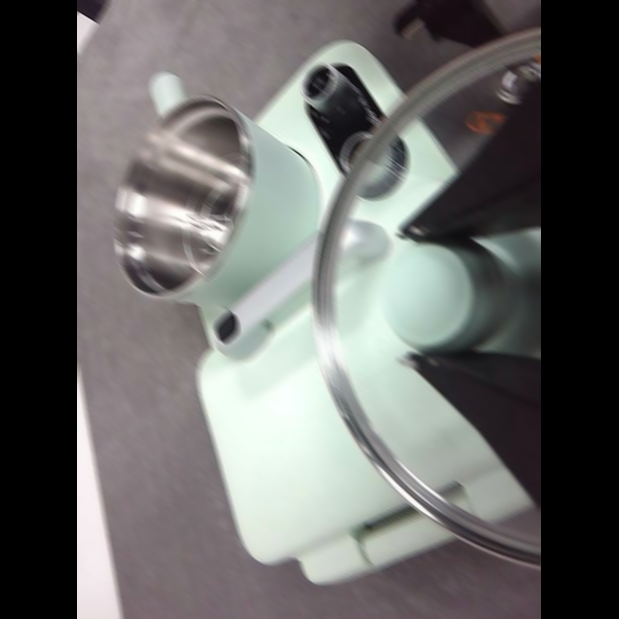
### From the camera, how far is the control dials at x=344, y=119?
around 36.5 cm

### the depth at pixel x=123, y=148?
around 69.6 cm

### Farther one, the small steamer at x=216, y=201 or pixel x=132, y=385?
pixel x=132, y=385

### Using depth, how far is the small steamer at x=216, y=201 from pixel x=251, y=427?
around 20.3 cm

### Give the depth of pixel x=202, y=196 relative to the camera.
around 41.8 cm

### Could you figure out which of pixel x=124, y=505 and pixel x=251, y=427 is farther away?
pixel x=124, y=505

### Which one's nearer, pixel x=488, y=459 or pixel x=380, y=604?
pixel x=488, y=459

